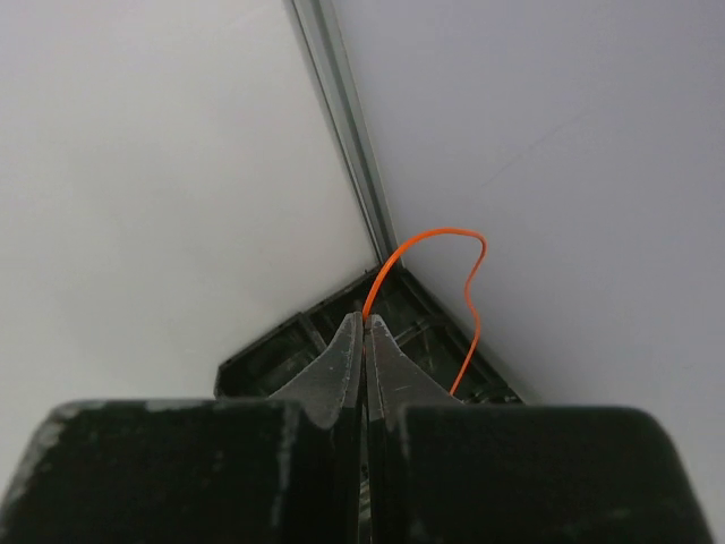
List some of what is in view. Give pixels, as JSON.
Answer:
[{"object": "orange-red cable", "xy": [467, 295]}]

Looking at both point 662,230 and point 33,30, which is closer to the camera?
point 662,230

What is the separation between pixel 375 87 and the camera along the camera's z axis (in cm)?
42.7

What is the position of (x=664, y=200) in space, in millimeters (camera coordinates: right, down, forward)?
(162, -41, 239)

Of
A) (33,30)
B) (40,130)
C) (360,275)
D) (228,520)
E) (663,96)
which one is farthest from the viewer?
(360,275)

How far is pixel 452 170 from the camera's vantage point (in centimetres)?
40.2

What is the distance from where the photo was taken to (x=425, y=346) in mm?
607

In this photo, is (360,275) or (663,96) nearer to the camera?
(663,96)

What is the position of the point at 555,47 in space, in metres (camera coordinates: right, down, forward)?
(0.102, -0.123, 0.237)

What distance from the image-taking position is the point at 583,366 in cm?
41.7

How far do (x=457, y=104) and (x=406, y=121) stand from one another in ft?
0.281

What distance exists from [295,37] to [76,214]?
0.260 meters

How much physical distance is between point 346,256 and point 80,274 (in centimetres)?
34.0

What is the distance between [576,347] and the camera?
410 millimetres

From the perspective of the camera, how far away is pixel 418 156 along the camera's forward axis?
44.0 cm

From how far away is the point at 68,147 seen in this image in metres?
0.361

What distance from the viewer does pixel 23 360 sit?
0.444 m

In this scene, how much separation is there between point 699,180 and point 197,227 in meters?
0.435
